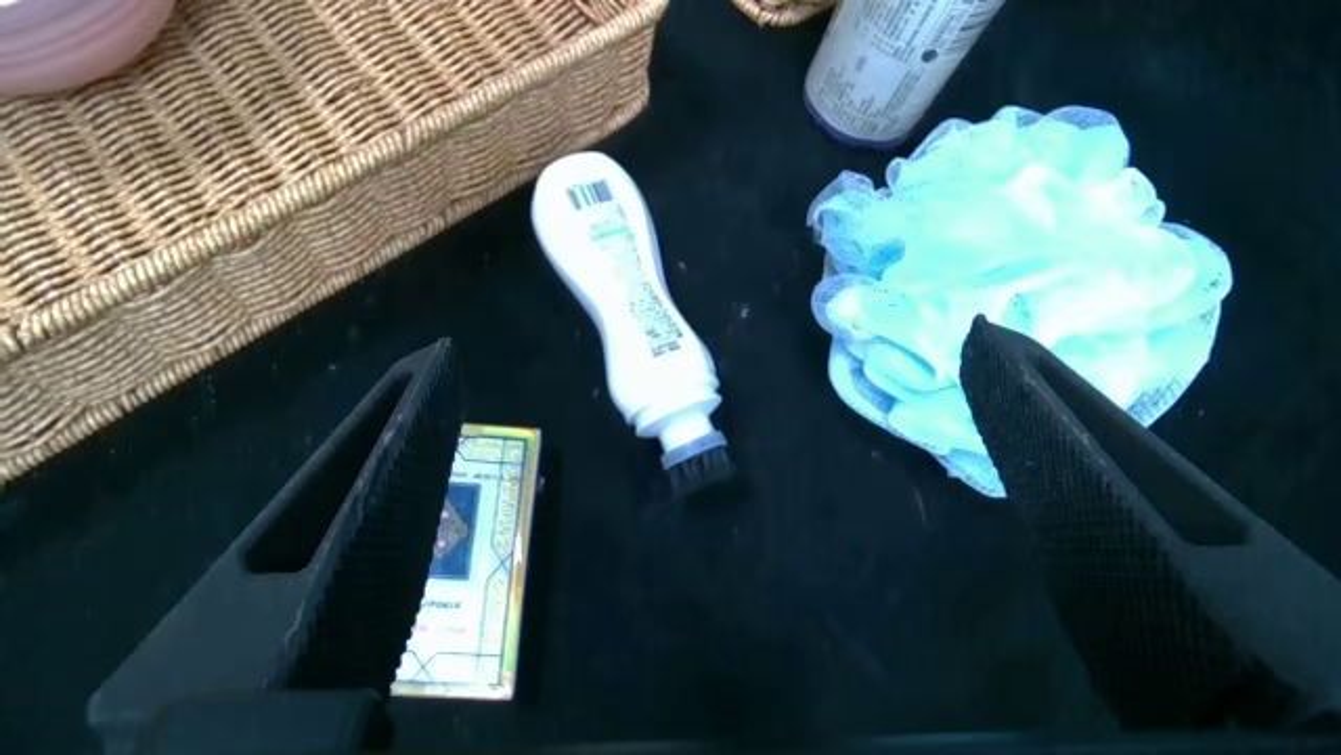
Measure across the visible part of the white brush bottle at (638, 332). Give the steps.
Physical span ≈ 13.7 cm
Endpoints: (564, 157), (692, 458)
Span in the image = √((692 − 564)² + (458 − 157)²) = 327 px
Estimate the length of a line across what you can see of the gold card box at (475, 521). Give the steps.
Physical span ≈ 9.6 cm
Endpoints: (453, 699), (488, 425)
Span in the image = √((488 − 453)² + (699 − 425)²) = 276 px
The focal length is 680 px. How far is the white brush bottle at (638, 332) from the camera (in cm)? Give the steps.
Distance = focal length × physical span / span in the image = 680 × 13.7 / 327 = 28.5 cm
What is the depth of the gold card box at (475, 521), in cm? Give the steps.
Distance = focal length × physical span / span in the image = 680 × 9.6 / 276 = 23.7 cm
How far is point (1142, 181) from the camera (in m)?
0.236
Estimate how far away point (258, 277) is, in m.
0.249
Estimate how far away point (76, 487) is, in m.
0.250
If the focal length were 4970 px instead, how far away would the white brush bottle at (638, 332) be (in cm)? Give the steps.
Distance = focal length × physical span / span in the image = 4970 × 13.7 / 327 = 208.2 cm
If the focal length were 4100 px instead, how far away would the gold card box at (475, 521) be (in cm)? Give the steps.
Distance = focal length × physical span / span in the image = 4100 × 9.6 / 276 = 142.6 cm
